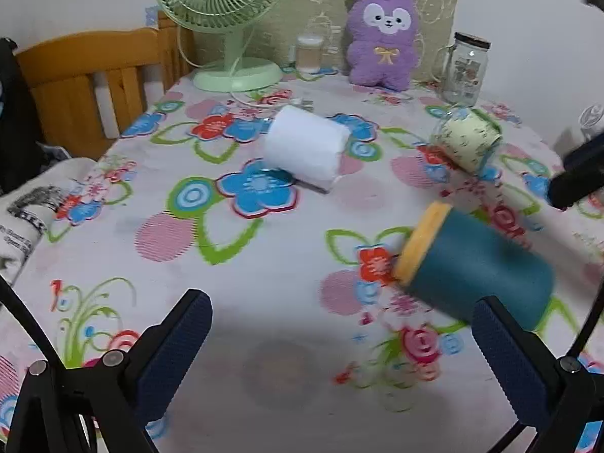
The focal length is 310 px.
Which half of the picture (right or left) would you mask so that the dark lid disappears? Right.
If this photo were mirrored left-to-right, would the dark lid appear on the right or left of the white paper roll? Left.
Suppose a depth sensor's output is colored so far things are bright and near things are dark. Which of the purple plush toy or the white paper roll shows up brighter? The purple plush toy.
